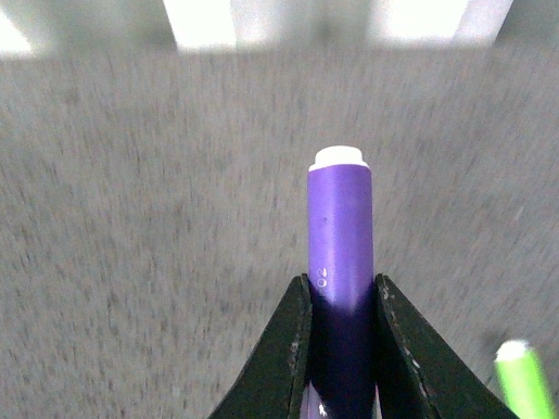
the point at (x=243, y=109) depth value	27 cm
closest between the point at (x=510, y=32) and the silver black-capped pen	not found
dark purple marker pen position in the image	(x=340, y=230)
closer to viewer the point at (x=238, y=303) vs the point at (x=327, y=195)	the point at (x=327, y=195)
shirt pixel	no shirt in this image
